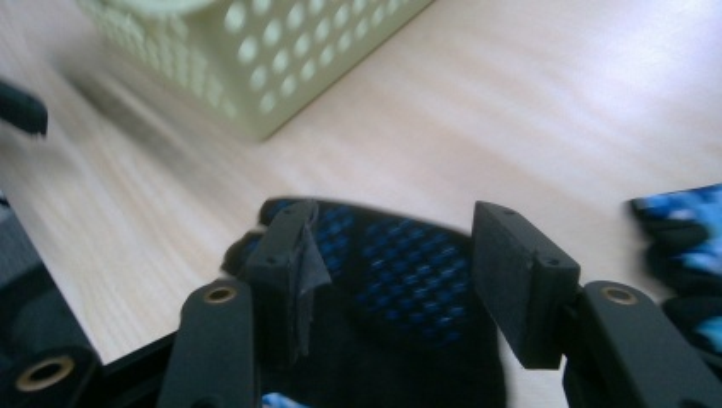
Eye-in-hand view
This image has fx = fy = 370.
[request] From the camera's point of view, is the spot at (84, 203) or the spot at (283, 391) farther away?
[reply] The spot at (84, 203)
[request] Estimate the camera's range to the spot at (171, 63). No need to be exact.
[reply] About 20cm
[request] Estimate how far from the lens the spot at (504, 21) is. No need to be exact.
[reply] About 24cm
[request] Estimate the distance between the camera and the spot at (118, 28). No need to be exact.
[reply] About 22cm
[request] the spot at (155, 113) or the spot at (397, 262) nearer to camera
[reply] The spot at (397, 262)
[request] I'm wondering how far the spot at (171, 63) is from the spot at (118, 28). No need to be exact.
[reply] About 5cm
